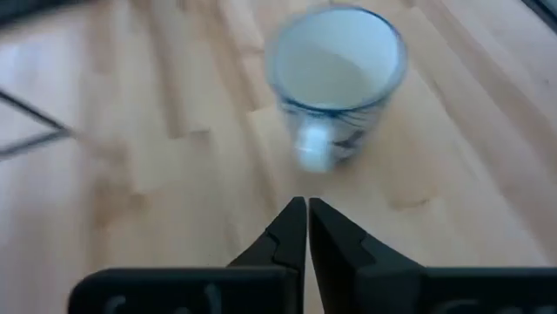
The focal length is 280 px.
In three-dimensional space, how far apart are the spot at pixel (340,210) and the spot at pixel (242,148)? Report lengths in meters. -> 0.108 m.
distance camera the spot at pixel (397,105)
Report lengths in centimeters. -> 26.9 cm.
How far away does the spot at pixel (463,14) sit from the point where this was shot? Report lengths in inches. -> 11.8 in.
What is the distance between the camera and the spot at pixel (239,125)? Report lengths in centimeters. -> 28.3 cm.
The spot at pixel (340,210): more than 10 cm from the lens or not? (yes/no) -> Yes.
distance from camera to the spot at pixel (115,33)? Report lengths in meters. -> 0.358 m.
